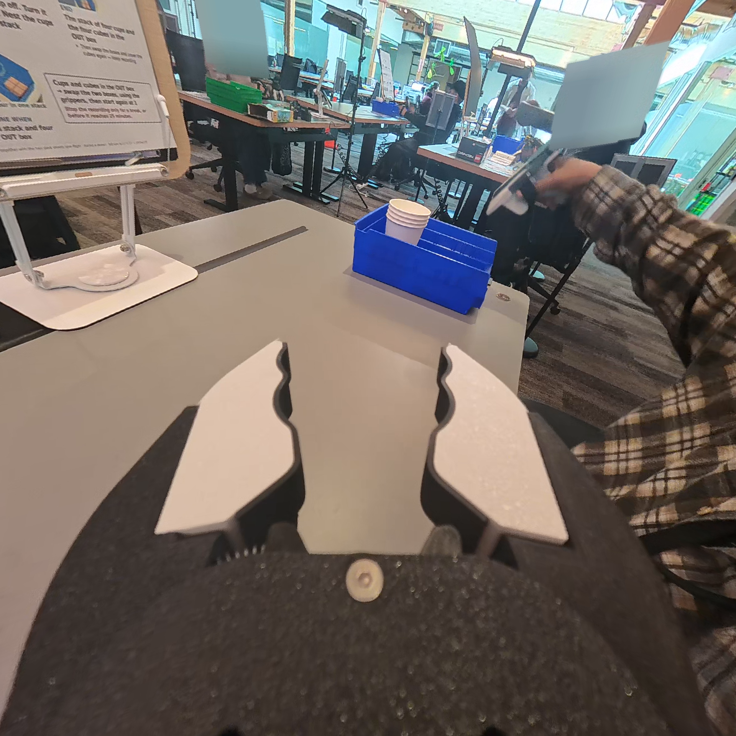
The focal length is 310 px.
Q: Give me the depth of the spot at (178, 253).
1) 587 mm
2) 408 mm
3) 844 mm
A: 1
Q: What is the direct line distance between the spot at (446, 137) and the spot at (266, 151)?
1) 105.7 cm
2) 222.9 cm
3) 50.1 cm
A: 2
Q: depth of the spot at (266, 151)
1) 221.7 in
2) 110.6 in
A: 2
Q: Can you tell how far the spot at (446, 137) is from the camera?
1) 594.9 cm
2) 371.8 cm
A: 2
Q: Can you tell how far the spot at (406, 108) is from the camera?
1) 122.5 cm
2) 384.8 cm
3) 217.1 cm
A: 2
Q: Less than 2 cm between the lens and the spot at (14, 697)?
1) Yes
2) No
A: 2
